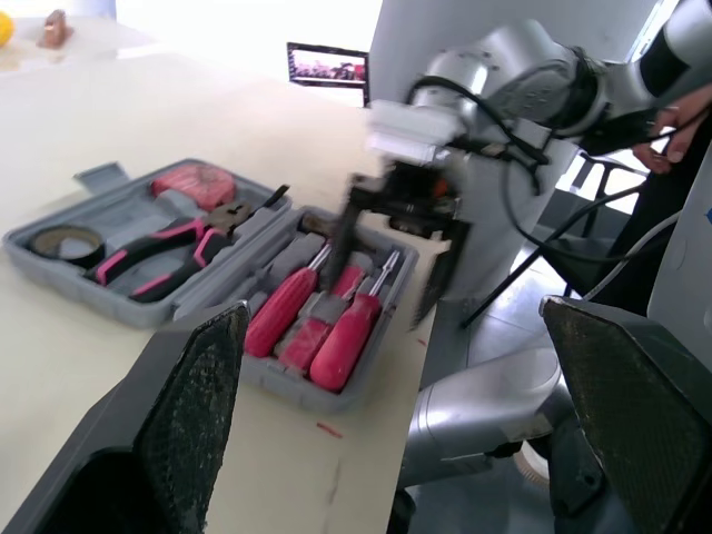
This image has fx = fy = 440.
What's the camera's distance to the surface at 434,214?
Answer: Roughly 11.1 inches
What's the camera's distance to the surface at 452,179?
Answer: Roughly 11.4 inches
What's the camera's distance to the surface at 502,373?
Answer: Roughly 16.7 inches
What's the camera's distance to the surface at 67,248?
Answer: Roughly 11.0 inches
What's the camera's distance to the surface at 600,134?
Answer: Roughly 14.7 inches
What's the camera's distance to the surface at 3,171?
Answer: Roughly 13.6 inches
